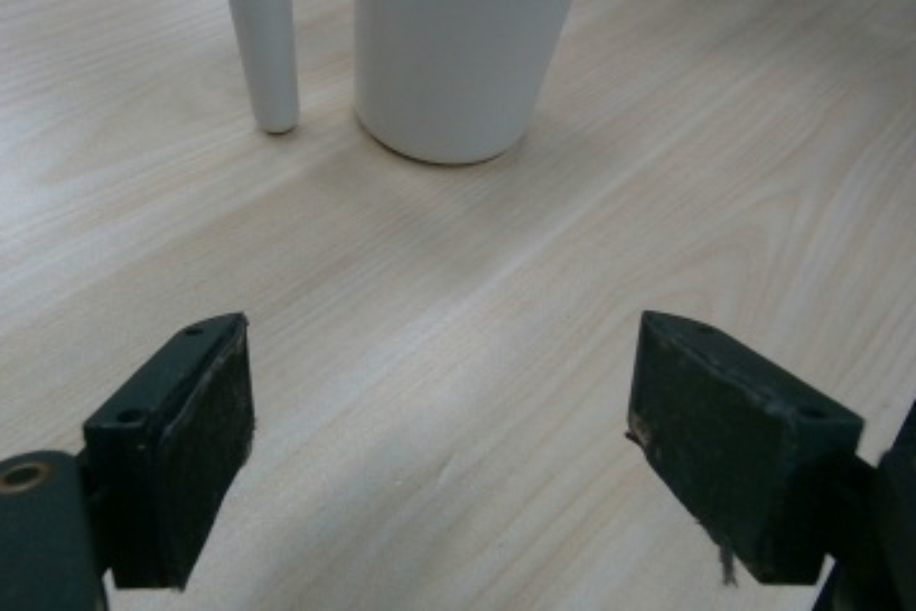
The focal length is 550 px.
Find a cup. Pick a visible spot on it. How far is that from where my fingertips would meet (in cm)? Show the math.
Where the fingertips would meet: pixel (446, 342), depth: about 11.4 cm
Cup: pixel (454, 77), depth: about 17.7 cm
Ahead = object depth - fingertip depth = 17.7 - 11.4 = 6.3 cm
Right of the fingertips: about 0.8 cm
Down from the fingertips: about -8.1 cm
Straight-line distance = sqrt(ahead^2 + right^2 + down^2) = sqrt(6.3^2 + 0.8^2 + (-8.1)^2) = 10.3 cm
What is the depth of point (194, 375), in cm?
7.6
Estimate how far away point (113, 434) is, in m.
0.063
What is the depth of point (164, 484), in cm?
6.5
